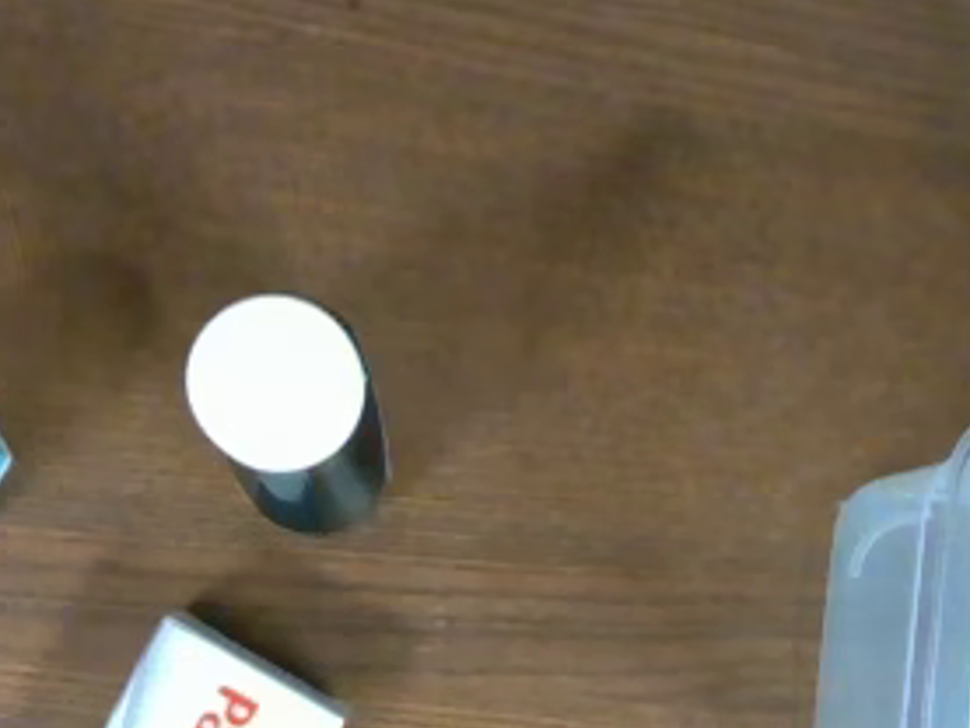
Is the white cap at (288, 407) wider than 52mm across? (Y/N)
N
Would the white cap at (288, 407) need to be nudged right or left to be horizontally centred in the image?
right
